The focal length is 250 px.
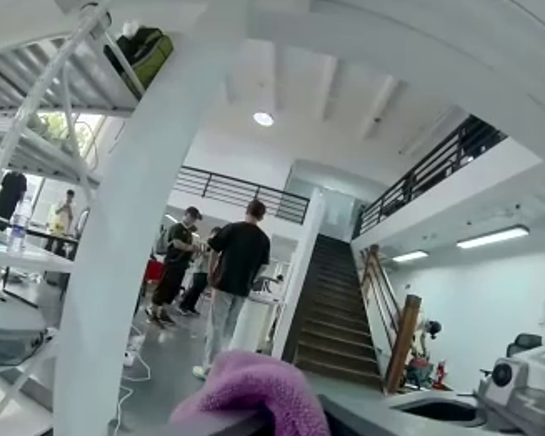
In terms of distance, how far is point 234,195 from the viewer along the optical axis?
7067 mm

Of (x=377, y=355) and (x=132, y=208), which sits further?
(x=377, y=355)

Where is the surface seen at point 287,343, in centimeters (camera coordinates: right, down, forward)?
(14.3, 140.5, 258.5)

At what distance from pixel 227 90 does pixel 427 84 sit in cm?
639.1

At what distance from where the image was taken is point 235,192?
7059 millimetres

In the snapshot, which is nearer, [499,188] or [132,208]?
[132,208]

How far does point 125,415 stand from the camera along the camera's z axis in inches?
39.79

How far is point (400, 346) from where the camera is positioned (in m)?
2.515

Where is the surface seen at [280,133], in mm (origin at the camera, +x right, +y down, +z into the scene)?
(206, -2414, 7282)

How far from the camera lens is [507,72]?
3.795ft

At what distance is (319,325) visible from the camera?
10.937 ft

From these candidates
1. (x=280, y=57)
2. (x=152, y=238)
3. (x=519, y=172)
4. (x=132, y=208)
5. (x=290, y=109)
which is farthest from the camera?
(x=290, y=109)

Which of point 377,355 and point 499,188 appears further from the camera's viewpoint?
point 377,355

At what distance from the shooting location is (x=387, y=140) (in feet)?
22.330

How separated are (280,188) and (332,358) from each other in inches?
198.62

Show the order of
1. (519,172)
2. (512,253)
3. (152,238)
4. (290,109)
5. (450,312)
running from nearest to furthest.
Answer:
(152,238) → (519,172) → (512,253) → (450,312) → (290,109)

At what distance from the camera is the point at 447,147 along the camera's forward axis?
330.9 centimetres

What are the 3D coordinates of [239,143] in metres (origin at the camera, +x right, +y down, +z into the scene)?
(-0.955, -2.112, 7.301)

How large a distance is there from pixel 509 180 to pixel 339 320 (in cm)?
290.7

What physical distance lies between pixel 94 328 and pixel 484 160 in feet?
10.706

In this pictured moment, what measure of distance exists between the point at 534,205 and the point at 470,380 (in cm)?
249.5

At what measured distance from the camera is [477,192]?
2.095m

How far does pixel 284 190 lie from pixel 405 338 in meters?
5.232
